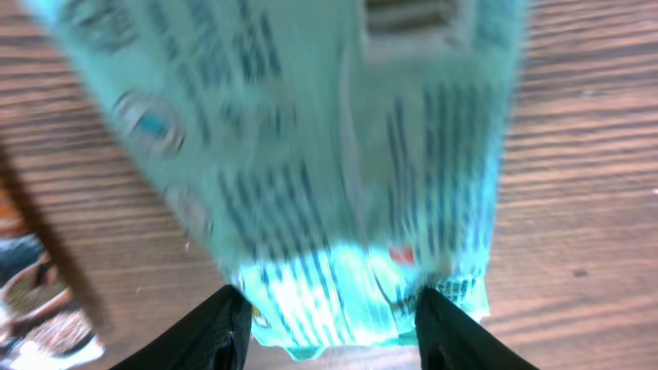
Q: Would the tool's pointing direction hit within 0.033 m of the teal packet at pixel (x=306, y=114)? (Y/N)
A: N
